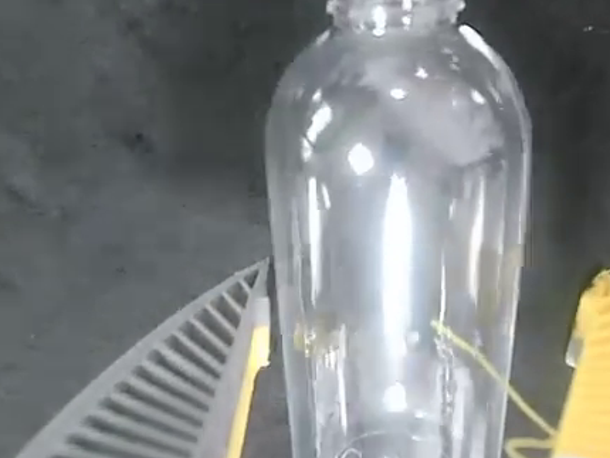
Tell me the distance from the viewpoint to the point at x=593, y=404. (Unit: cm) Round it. ~9 centimeters.
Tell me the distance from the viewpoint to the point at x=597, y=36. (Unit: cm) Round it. ~11 centimeters.
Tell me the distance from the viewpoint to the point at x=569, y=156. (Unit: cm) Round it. ~12 centimeters.
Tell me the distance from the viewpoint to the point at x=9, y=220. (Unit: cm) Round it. ~14 centimeters.
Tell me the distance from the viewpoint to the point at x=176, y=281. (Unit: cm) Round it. ~14 centimeters.
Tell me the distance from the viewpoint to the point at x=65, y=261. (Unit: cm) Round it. ~14 centimeters.
